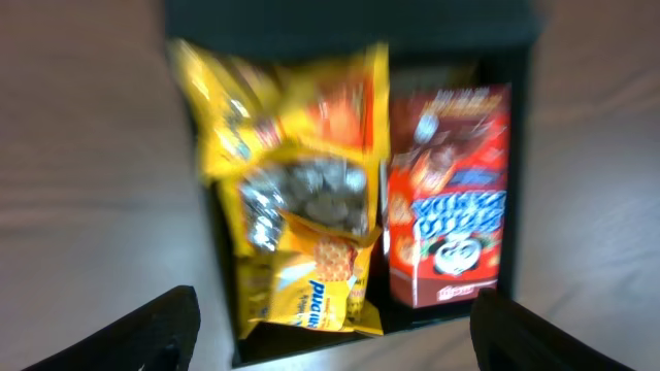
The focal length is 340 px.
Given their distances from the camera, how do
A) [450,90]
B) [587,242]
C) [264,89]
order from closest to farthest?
[264,89] < [450,90] < [587,242]

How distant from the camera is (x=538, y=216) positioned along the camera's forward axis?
315mm

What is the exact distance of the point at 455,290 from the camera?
0.226 meters

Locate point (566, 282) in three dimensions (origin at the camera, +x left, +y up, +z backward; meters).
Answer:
(-0.244, -0.101, -0.345)

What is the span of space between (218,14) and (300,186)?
9.7 cm

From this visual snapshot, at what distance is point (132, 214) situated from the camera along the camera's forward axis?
246 millimetres

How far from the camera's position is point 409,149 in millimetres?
198

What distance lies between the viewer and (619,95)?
29.6cm

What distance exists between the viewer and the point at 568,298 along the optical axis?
0.351 metres

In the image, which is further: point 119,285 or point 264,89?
point 119,285

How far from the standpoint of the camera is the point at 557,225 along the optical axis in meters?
0.322

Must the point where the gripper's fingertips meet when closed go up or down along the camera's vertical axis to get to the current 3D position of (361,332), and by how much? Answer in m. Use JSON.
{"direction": "down", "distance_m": 0.057}

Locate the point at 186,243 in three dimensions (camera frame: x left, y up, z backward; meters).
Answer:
(0.114, -0.045, -0.260)

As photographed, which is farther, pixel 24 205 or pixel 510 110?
pixel 24 205

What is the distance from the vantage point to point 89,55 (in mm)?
214

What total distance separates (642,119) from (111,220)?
0.463 m

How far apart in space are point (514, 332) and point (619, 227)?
36.5cm

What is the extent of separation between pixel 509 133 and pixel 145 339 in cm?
20.4

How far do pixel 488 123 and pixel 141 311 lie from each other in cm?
19.3

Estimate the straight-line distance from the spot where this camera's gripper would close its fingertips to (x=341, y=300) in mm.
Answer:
102

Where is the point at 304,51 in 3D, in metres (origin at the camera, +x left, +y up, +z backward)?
(0.013, 0.066, -0.163)

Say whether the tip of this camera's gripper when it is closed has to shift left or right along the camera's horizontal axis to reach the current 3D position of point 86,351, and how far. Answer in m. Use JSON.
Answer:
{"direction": "left", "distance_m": 0.043}

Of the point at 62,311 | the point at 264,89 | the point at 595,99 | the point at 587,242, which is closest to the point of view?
the point at 264,89

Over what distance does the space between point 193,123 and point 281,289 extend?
0.100 m

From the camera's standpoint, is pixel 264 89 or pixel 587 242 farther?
pixel 587 242

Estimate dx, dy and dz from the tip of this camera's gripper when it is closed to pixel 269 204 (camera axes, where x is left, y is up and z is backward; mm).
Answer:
(35, 23, -99)

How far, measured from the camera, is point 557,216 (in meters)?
0.320
